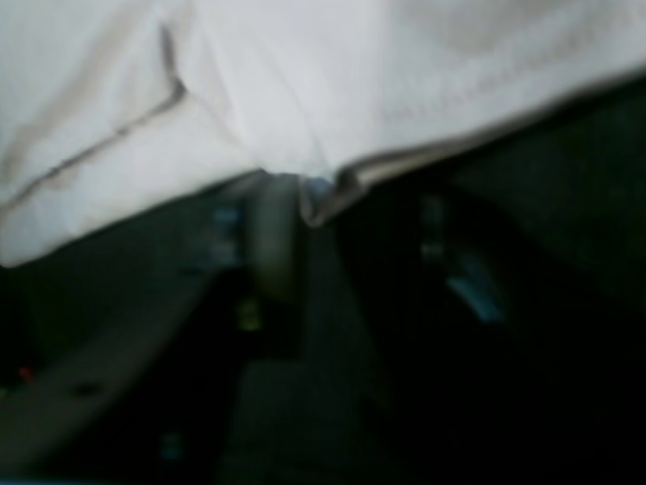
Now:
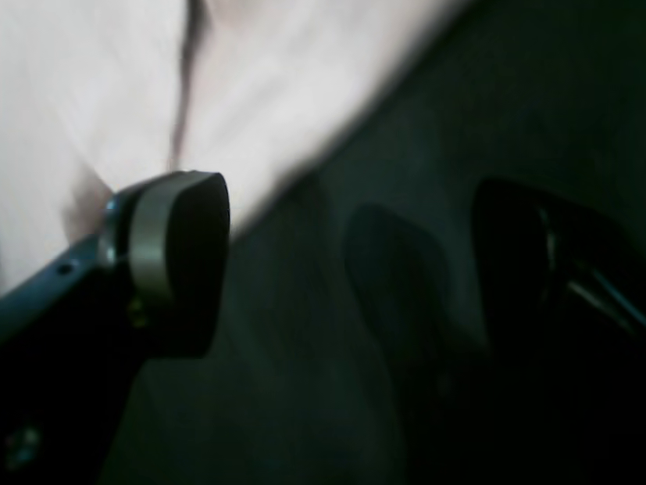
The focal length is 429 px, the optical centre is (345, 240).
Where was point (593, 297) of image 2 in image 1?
on the gripper
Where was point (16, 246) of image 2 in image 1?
[5, 62]
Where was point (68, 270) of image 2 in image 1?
on the gripper
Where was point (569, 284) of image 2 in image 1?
on the gripper
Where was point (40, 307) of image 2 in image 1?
on the gripper
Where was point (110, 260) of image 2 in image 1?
on the gripper
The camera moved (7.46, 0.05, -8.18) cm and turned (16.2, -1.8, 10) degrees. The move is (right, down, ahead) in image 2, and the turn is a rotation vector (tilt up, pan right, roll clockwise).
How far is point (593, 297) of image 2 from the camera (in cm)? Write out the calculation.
In image 1: it moves with the camera, so can't triangulate
Estimated depth ~ 6.4 cm
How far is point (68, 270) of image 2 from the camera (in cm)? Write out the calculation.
In image 1: it moves with the camera, so can't triangulate
Estimated depth ~ 6.8 cm
